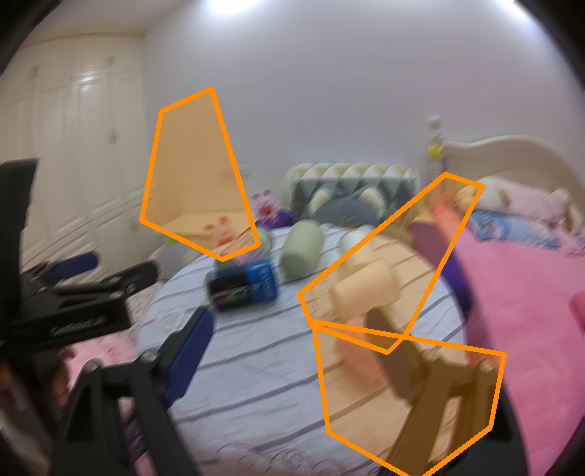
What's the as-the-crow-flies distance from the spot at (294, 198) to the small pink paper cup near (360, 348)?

105.5 cm

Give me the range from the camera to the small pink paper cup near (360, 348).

20.2 cm

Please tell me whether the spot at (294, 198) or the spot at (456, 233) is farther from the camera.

the spot at (294, 198)

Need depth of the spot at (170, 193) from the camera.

179.2 cm

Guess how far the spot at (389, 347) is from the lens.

8.6 cm

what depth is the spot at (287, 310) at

33.4 cm

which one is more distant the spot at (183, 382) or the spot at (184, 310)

the spot at (184, 310)

